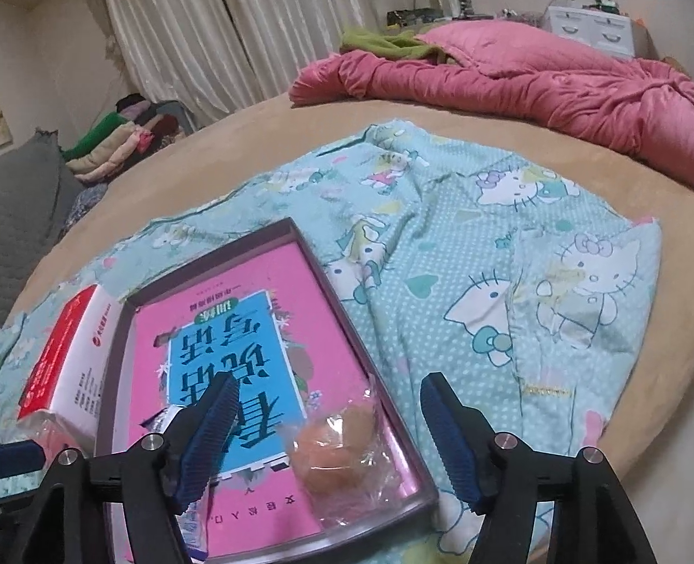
- Taking point (394, 372) as the reference, how far behind it is point (168, 102) in depth?
[A] 23.5 cm
[B] 178.1 cm
[C] 46.1 cm
[D] 90.6 cm
- [B] 178.1 cm
- Depth to point (212, 316), please.
[A] 29.3 cm
[B] 59.5 cm
- [A] 29.3 cm
- Estimate depth: point (318, 478).
[A] 33.7 cm
[B] 54.1 cm
[C] 21.0 cm
[D] 13.1 cm
- [D] 13.1 cm
- Point (156, 201) vs point (72, 299), which is nearer the lens?
[A] point (72, 299)
[B] point (156, 201)
- [A] point (72, 299)
